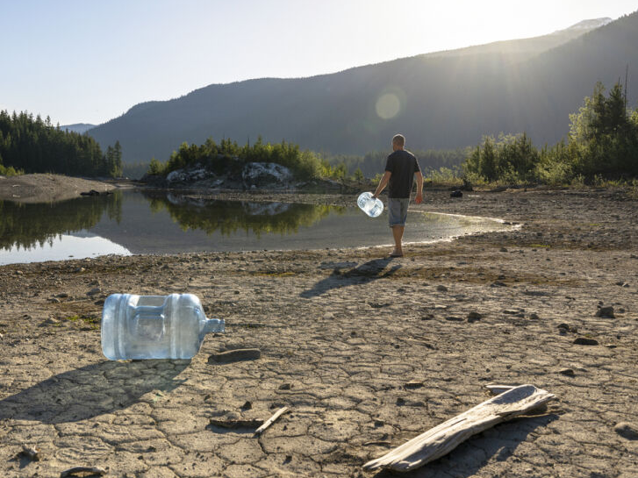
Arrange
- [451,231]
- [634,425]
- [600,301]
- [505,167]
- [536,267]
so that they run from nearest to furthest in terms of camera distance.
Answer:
[634,425]
[600,301]
[536,267]
[451,231]
[505,167]

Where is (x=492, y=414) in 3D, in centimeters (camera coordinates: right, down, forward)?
(105, 106, 297)

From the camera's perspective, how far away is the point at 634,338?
4.72m

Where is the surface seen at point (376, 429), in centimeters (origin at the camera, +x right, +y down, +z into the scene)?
(35, 117, 297)

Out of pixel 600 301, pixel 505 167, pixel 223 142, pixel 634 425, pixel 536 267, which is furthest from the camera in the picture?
pixel 223 142

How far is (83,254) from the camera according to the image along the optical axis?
36.7ft

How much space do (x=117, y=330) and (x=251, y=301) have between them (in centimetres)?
240

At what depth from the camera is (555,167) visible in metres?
33.8

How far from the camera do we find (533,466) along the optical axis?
2585 mm

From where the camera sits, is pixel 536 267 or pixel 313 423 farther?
pixel 536 267

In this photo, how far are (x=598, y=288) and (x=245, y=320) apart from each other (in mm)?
4948

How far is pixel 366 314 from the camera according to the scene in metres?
5.58

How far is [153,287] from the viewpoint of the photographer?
685 centimetres

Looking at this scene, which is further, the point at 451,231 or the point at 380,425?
the point at 451,231

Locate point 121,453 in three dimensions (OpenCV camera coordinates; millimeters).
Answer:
(-1113, 1206, 2631)

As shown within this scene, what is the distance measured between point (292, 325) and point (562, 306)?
10.8 ft

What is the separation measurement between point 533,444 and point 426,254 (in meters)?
7.44

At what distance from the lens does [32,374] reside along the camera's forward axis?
3.65 m

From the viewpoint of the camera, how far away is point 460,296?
650 centimetres

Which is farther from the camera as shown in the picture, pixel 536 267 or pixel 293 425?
pixel 536 267

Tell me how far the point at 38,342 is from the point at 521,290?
5946 millimetres

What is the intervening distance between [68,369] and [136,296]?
79cm

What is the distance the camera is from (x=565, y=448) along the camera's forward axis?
2.76 meters
